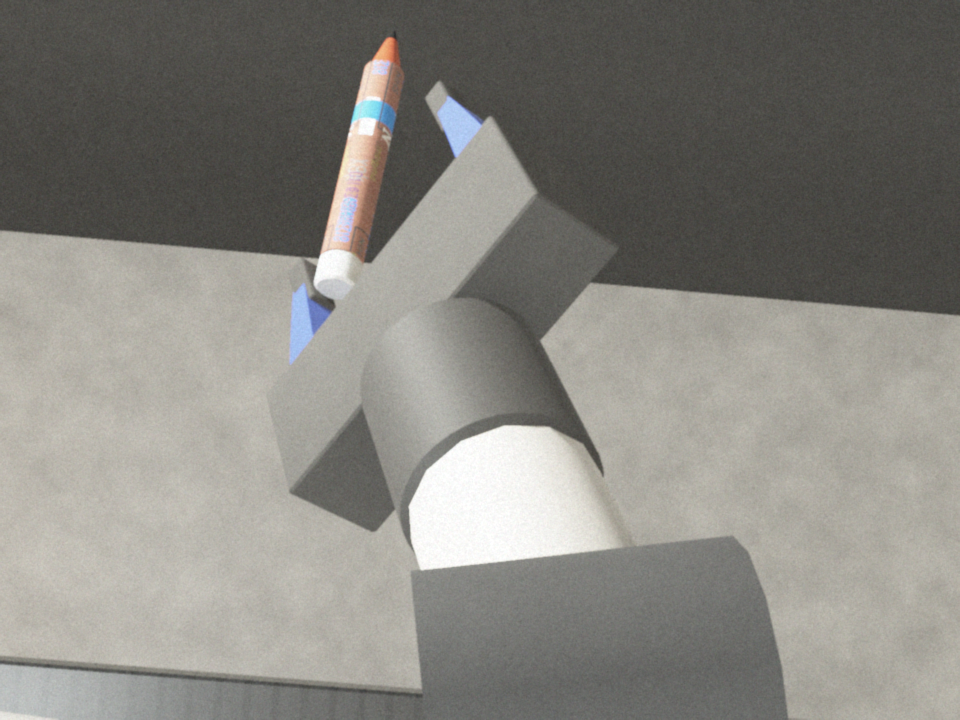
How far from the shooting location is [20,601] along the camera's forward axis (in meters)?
1.56

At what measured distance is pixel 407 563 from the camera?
1577 millimetres

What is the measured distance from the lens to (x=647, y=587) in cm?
32.0

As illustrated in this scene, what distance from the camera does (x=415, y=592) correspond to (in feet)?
1.06

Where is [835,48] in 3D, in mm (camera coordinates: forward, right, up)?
(824, 188, 164)

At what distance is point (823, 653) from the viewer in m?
1.58

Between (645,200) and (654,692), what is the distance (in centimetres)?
93.5

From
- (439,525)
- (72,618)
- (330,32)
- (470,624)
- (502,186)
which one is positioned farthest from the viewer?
(72,618)

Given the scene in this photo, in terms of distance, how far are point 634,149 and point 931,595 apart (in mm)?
747

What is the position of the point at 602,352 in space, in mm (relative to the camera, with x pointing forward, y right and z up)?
(1609, 126, 8)

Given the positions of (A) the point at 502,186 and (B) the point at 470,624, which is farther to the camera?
(A) the point at 502,186

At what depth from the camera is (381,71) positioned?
56.6cm

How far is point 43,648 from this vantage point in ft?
5.09

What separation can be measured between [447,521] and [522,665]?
63mm

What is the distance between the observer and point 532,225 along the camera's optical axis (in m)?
0.42

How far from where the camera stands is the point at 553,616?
12.38 inches

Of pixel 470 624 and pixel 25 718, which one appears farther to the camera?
pixel 25 718

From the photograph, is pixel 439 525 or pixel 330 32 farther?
pixel 330 32

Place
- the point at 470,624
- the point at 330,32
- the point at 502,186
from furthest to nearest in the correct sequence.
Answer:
the point at 330,32 → the point at 502,186 → the point at 470,624

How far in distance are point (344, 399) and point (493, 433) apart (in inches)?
3.32

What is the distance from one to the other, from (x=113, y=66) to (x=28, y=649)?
0.78 meters

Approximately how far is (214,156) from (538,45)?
40.4 cm

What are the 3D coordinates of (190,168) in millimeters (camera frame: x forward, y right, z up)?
(1237, -229, 152)
